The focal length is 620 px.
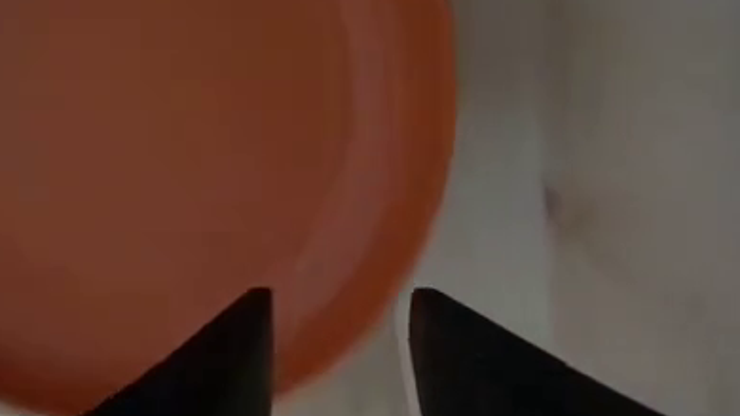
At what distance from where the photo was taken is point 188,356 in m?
0.07

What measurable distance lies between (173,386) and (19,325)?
15.6 centimetres

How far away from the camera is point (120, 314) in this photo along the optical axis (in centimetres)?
19.3

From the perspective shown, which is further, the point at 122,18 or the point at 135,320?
the point at 135,320

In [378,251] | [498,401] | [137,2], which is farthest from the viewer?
[378,251]

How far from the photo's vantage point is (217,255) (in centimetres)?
18.6

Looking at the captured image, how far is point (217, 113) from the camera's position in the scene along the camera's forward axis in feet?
0.56

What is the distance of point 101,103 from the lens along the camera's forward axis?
17.0 centimetres

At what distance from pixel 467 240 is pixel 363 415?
81mm

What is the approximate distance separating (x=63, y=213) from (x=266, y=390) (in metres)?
0.12

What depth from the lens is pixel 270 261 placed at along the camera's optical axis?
7.31 inches

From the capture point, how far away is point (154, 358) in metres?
0.19

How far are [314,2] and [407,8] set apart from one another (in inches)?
0.94

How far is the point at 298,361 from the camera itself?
0.633 feet

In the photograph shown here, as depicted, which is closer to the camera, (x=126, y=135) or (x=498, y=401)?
(x=498, y=401)

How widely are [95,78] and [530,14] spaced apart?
0.12 meters

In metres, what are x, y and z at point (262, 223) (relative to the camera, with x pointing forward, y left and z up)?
(0.182, 0.033, -0.005)

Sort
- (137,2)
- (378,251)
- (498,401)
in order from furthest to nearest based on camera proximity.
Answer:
(378,251), (137,2), (498,401)

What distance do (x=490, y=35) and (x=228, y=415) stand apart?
134mm

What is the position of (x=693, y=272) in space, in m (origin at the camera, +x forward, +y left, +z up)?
(0.199, -0.098, -0.020)

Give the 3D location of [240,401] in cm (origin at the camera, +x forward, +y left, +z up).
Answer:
(7.1, 1.6, -2.3)

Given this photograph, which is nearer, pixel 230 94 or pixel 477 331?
pixel 477 331

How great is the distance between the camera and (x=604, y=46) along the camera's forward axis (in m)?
0.17
